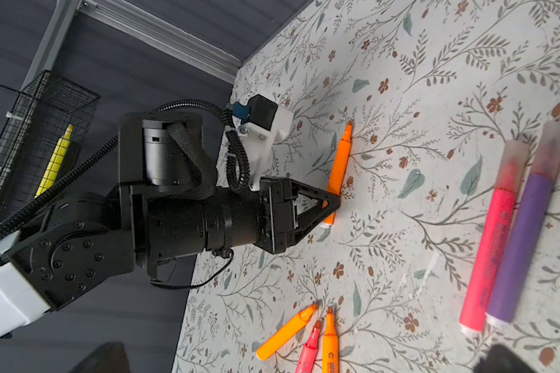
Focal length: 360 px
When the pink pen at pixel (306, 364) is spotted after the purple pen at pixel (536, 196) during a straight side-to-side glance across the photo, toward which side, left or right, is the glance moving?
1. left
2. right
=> 1
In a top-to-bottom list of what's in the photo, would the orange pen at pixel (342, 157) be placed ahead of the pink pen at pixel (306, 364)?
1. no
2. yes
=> 2
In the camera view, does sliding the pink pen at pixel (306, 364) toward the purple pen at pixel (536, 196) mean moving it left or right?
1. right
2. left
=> 1
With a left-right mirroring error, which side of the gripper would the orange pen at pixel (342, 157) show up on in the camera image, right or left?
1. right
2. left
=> 2
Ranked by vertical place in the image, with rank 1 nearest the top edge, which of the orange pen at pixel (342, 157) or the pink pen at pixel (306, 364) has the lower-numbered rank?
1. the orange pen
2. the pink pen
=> 1
